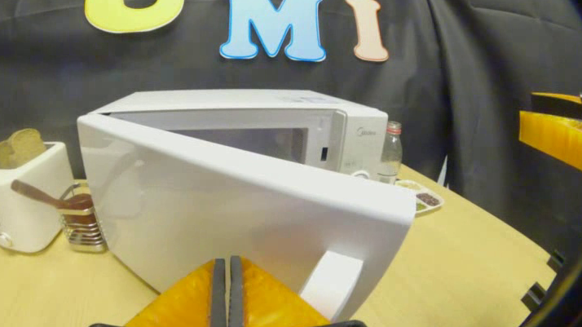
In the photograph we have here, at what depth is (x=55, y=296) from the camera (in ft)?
0.69

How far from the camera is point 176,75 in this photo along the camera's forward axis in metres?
0.66

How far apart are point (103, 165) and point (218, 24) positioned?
64.2 centimetres

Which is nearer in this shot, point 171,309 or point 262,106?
point 171,309

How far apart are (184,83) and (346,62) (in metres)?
0.59

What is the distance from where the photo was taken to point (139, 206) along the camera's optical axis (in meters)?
0.21

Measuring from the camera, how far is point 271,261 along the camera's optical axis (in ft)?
0.51

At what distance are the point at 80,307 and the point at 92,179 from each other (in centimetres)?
22.1

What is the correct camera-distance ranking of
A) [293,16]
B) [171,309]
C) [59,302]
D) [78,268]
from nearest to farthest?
[171,309] < [59,302] < [78,268] < [293,16]

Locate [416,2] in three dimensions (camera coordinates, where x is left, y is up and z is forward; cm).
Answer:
(-69.8, 84.2, 94.0)

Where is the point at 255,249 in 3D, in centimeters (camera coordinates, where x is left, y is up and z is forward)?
(2.0, -6.2, 15.7)

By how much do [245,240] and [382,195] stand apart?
0.291 feet

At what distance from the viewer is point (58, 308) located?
195 millimetres

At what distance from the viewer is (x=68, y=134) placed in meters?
0.53

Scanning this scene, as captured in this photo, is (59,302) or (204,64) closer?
(59,302)

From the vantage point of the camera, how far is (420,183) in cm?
77.0

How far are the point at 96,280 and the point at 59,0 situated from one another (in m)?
0.83

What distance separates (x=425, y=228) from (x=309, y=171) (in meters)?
0.54

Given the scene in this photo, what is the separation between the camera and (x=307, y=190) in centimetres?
13.2

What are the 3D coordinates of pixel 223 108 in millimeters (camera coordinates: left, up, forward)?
(86, 81, 324)

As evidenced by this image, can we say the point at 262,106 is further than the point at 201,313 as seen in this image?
Yes

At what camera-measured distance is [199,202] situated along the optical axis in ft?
0.55

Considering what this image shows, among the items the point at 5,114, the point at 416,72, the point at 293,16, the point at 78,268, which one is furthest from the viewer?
the point at 416,72
